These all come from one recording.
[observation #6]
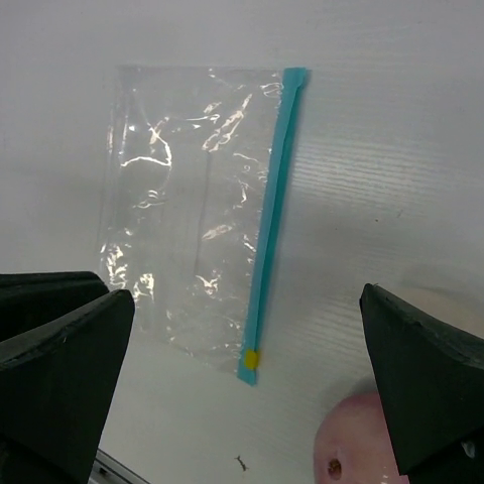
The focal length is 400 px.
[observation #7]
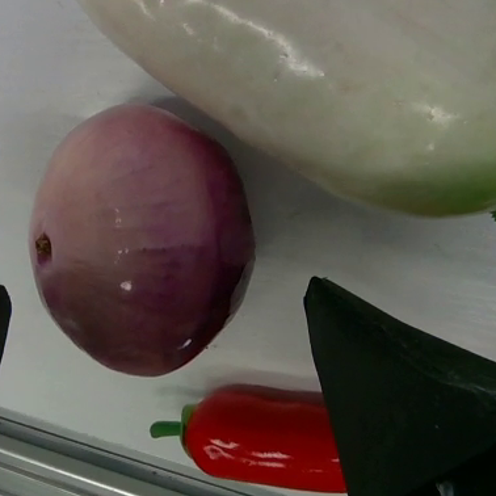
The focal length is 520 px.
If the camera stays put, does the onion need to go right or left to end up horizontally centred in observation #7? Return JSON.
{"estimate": "right"}

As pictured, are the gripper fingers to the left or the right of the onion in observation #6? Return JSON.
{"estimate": "left"}

